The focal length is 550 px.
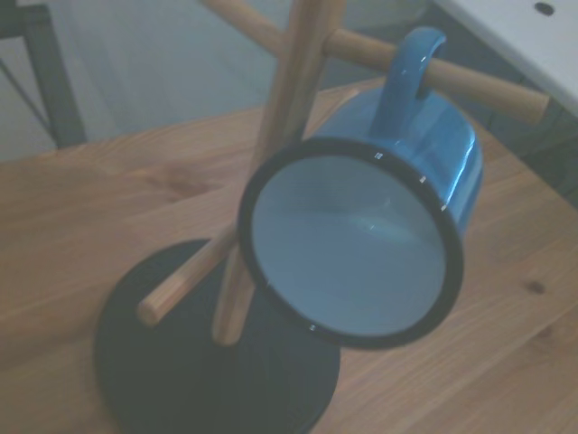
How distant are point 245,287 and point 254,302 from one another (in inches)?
2.77

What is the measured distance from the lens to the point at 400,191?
0.627 feet

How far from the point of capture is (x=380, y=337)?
21.3cm

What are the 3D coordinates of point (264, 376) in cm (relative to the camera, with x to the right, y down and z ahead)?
(-1.5, 10.0, 35.3)

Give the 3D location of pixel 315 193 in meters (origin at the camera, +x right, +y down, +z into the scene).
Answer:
(0.010, -0.010, 0.204)

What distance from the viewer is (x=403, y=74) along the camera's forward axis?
0.613 ft

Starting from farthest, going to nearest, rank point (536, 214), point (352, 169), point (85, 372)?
point (536, 214), point (85, 372), point (352, 169)

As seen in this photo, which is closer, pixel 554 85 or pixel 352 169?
pixel 352 169

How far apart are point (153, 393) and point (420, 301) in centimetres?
19.6

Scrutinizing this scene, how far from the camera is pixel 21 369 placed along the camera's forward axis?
0.330 metres

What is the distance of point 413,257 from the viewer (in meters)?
0.201

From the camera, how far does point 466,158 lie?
0.214 m

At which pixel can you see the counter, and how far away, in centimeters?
(81, 226), 40.8 centimeters

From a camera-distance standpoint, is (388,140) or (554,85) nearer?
(388,140)

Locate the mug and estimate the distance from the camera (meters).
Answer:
(361, 226), 0.207 meters

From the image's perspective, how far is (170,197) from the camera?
17.50 inches

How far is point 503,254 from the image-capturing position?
0.487 m

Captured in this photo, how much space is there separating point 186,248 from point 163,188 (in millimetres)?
68

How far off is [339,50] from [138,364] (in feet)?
0.760
